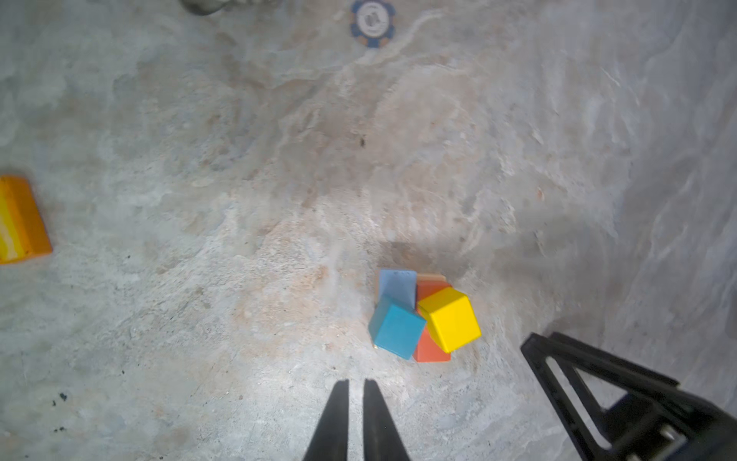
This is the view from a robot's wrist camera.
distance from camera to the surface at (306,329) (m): 0.232
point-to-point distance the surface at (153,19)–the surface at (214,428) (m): 0.324
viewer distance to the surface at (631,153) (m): 0.255
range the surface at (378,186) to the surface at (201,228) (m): 0.156
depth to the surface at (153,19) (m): 0.207
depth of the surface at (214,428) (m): 0.228
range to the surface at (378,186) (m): 0.232
